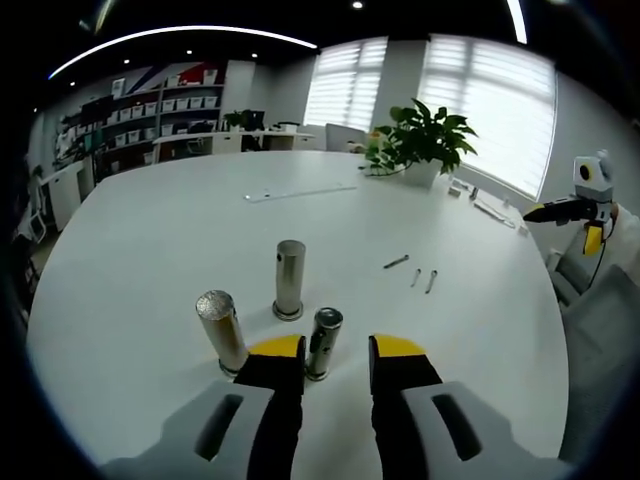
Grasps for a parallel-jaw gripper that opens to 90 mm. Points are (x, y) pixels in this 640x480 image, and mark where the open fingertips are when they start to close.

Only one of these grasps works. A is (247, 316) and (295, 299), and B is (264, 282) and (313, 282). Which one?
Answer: B

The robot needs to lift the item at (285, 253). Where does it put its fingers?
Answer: [[255, 279], [322, 279]]

